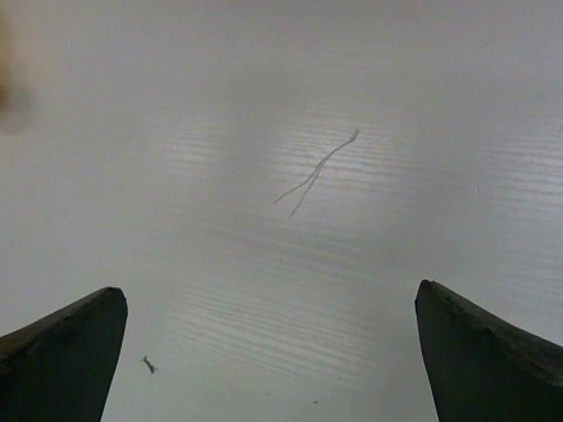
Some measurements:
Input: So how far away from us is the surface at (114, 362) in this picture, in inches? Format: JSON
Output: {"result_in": 5.4}
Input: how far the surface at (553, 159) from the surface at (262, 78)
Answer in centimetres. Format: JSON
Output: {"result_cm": 16.7}
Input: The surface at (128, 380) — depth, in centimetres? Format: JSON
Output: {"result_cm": 33.6}
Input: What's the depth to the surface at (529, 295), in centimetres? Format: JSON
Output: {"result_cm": 25.4}
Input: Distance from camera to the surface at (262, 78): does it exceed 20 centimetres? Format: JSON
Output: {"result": true}
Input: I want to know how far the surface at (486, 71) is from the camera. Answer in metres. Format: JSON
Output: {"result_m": 0.265}
